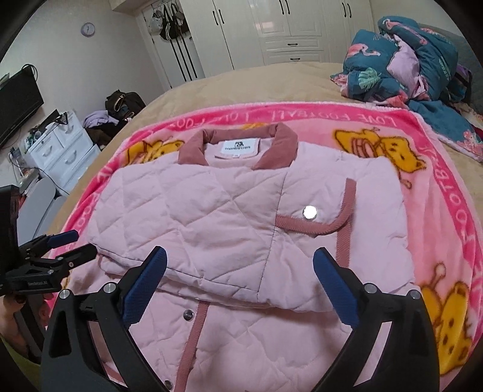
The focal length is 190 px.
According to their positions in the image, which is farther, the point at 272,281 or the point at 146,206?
the point at 146,206

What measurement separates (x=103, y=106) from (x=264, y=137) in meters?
2.27

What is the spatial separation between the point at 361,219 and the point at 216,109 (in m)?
0.56

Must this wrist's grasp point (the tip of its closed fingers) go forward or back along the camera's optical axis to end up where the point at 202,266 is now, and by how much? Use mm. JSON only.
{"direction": "forward", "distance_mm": 39}

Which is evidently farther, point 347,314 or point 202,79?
point 202,79

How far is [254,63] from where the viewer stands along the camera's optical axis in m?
1.90

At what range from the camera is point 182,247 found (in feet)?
0.59

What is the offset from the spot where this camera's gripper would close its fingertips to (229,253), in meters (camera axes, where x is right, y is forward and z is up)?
(-0.012, 0.040, -0.016)

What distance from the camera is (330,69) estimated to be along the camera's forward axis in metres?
0.90

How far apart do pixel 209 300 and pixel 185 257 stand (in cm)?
5.3

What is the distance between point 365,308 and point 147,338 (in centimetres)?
22.8

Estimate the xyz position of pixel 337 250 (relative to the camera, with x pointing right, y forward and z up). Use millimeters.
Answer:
(83, 138, -45)

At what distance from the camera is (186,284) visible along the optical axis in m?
0.18

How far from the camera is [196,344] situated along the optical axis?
0.485 feet

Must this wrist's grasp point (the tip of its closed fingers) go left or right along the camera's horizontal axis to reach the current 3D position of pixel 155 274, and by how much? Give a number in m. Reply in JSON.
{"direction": "left", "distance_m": 0.051}

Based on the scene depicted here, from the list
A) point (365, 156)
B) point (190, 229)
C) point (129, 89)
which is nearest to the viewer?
point (190, 229)

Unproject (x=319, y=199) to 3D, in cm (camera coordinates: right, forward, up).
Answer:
(7.9, 17.3, -0.1)

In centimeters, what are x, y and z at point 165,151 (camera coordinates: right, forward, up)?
(-20.8, 47.1, 12.8)

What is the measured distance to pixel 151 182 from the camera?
0.868ft

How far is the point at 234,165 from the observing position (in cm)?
33.2

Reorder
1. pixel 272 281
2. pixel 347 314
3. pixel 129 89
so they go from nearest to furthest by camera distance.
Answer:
pixel 347 314, pixel 272 281, pixel 129 89

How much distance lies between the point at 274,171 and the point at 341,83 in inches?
30.20

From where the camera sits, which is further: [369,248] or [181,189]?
[181,189]

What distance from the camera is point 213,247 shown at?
17.6cm

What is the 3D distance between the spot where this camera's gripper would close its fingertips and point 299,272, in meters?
0.06

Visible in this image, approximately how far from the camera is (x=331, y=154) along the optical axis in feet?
0.95

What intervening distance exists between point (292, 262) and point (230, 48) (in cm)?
250.4
